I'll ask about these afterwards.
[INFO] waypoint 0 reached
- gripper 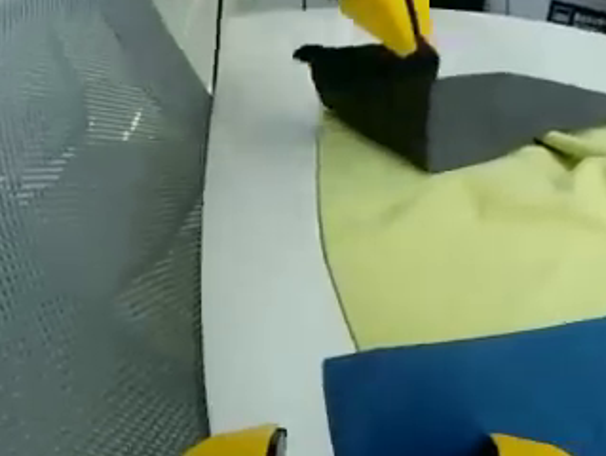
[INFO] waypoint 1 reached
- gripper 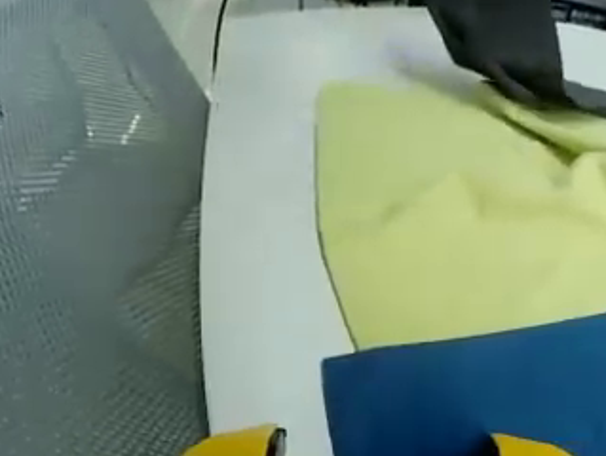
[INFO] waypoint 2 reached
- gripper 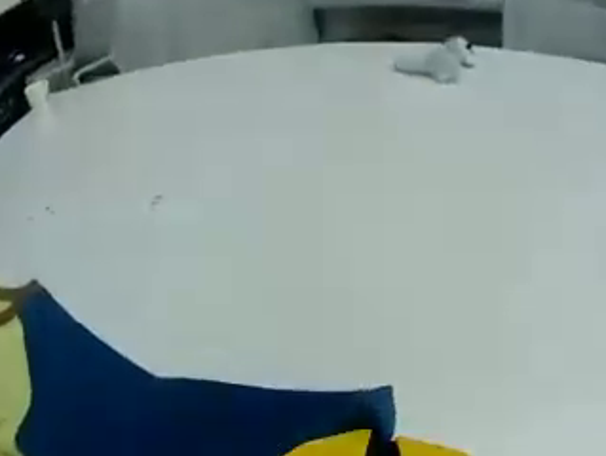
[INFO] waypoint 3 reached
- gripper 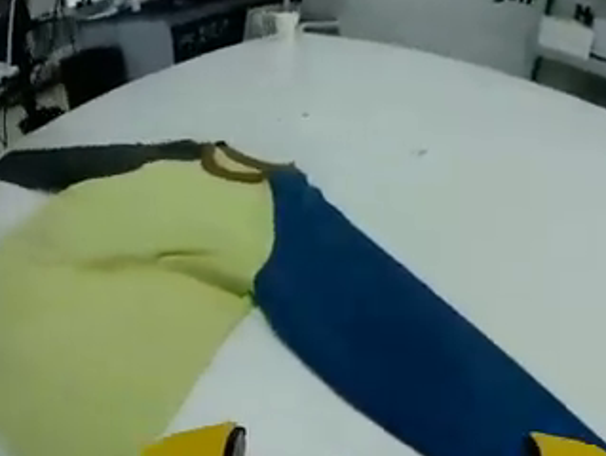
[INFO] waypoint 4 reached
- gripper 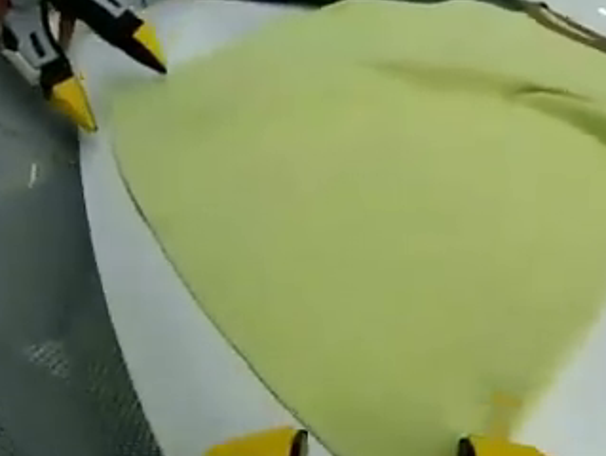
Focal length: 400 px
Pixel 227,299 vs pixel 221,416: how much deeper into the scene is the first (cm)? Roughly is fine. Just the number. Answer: 3
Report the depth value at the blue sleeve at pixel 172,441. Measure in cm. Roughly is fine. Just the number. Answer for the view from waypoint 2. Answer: 22
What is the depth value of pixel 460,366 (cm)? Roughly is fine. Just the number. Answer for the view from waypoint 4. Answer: 13
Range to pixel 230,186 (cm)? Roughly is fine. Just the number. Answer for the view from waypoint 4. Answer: 21
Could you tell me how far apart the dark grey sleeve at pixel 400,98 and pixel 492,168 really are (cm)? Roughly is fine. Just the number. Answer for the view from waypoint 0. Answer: 7
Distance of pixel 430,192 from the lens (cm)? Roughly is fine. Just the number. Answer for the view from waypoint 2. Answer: 41
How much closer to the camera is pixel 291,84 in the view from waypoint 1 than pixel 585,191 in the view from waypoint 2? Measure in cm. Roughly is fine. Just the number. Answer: 6
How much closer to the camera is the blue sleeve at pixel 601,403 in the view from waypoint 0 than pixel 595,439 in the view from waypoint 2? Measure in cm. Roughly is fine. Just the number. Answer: 8
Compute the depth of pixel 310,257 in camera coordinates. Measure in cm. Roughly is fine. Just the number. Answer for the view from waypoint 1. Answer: 18
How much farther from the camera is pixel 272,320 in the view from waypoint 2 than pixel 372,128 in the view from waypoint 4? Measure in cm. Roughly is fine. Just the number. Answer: 9
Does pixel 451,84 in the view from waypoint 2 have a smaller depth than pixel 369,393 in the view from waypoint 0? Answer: No.
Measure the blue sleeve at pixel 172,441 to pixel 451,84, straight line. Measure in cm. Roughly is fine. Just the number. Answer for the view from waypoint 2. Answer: 66
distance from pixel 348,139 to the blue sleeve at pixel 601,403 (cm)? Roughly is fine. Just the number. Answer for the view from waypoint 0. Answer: 20
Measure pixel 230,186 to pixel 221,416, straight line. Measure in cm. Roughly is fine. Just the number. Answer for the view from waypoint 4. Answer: 12
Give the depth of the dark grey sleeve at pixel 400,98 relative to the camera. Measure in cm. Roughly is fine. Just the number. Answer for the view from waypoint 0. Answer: 21
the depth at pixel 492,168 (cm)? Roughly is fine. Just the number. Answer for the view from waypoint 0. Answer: 22
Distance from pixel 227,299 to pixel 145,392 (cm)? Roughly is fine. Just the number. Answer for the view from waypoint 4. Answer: 5
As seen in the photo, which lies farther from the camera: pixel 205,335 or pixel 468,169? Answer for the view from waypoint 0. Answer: pixel 468,169
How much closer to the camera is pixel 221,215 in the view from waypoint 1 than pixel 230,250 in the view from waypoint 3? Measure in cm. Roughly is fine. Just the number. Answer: 16
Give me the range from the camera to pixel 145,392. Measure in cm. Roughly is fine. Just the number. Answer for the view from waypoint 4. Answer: 14
